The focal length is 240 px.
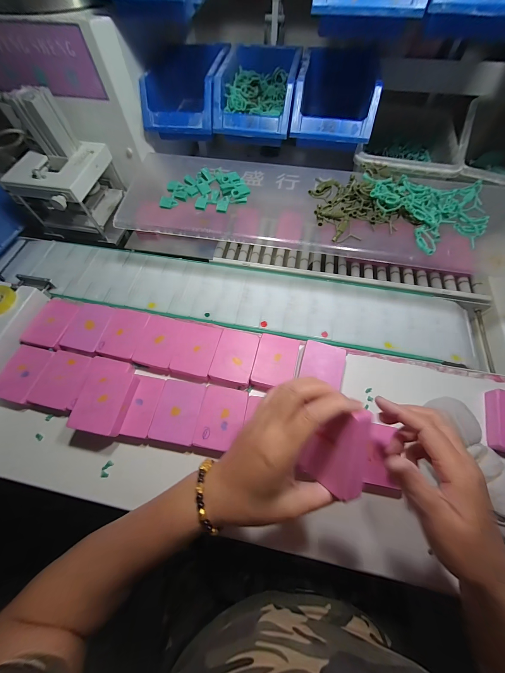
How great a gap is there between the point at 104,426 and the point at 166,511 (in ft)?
0.44

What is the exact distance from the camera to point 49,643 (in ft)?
0.62

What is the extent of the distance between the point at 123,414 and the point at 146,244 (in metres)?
0.33

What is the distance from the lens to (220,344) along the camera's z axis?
1.188 ft

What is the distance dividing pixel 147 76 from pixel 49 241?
0.34m

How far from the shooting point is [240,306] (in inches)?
15.92

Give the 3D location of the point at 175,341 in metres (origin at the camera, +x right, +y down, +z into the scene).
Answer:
(-0.115, 0.008, 0.362)

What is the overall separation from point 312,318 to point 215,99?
377mm

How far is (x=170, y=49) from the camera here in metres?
0.45

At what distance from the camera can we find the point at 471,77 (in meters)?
0.42

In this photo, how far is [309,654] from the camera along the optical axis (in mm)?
188

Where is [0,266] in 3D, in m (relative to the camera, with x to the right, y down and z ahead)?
(-0.482, -0.133, 0.466)

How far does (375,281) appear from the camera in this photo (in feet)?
1.42

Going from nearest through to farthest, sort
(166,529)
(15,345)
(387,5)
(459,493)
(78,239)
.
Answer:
(459,493), (166,529), (387,5), (15,345), (78,239)

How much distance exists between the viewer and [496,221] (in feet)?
1.43

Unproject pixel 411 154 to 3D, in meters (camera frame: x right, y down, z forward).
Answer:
(0.318, -0.364, 0.488)

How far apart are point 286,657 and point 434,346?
15.08 inches

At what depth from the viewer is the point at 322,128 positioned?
37.9 centimetres

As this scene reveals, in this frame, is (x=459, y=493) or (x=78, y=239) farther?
(x=78, y=239)

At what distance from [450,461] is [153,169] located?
1.945 ft

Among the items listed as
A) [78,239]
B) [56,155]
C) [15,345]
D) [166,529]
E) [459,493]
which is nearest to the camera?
[459,493]

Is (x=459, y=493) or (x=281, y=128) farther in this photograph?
(x=281, y=128)
